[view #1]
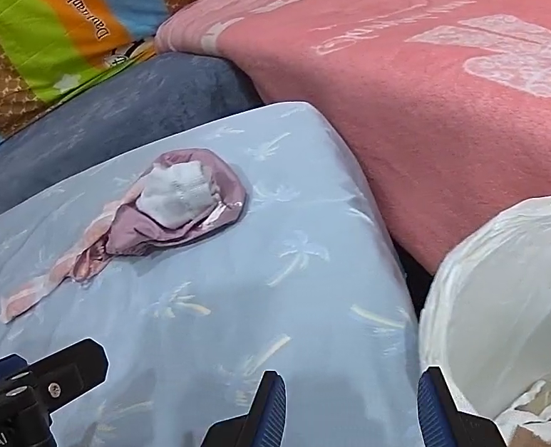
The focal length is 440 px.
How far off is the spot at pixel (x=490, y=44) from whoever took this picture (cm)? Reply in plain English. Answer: Seen from the camera, the spot at pixel (x=490, y=44) lies at a depth of 42.0 cm.
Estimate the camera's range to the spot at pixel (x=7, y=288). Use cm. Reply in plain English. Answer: The spot at pixel (x=7, y=288) lies at roughly 40.6 cm from the camera.
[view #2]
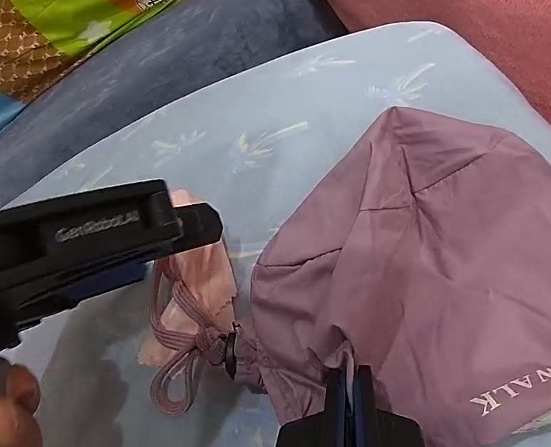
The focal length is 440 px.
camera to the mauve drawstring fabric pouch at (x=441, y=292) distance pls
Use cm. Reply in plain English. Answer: In camera coordinates, the mauve drawstring fabric pouch at (x=441, y=292) has a depth of 12.5 cm.
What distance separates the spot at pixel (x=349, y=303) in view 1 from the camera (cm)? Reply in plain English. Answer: The camera sees the spot at pixel (x=349, y=303) in view 1 at a depth of 26.0 cm.
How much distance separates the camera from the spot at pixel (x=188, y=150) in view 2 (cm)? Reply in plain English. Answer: The camera is separated from the spot at pixel (x=188, y=150) in view 2 by 30.5 cm.
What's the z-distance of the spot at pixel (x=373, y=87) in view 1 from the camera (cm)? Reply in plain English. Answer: From the lens, the spot at pixel (x=373, y=87) in view 1 is about 44.8 cm away.
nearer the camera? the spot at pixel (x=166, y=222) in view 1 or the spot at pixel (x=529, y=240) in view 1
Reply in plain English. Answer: Comparing the spot at pixel (x=166, y=222) in view 1 and the spot at pixel (x=529, y=240) in view 1, the smaller distance from the camera belongs to the spot at pixel (x=529, y=240) in view 1.
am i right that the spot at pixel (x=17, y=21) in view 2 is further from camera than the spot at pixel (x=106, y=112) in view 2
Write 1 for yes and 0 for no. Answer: 1
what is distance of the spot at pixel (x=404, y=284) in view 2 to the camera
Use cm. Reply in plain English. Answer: In camera coordinates, the spot at pixel (x=404, y=284) in view 2 has a depth of 13.0 cm.
